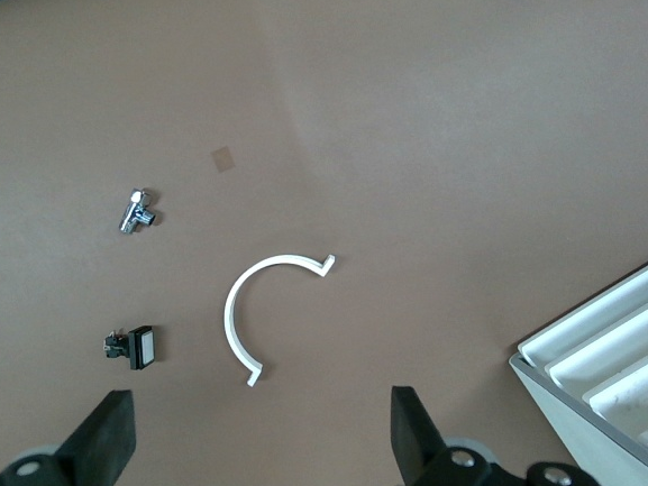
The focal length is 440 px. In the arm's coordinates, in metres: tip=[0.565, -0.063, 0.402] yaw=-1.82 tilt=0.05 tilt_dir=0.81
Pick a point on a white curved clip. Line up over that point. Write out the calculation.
White curved clip: at (304, 262)
Spot straight below the gripper: (299, 262)
Offset right in the image ≈ 0.007 m
Offset up in the image ≈ 0.001 m
Image right, in the arm's axes = (cos(yaw), sin(yaw)) = (cos(-1.82), sin(-1.82)) = (-0.247, -0.969)
Image up, in the arm's axes = (-sin(yaw), cos(yaw)) = (0.969, -0.247)
Move = offset right × image right + offset up × image up = 0.007 × (-0.247, -0.969) + 0.001 × (0.969, -0.247) = (-0.001, -0.007) m
Target = tip + move = (0.565, -0.063) + (-0.001, -0.007) = (0.564, -0.070) m
Length of the move = √((-0.001)² + (-0.007)²) = 0.007 m
Lined up already (within 0.02 m)? 0.007 < 0.02, so yes
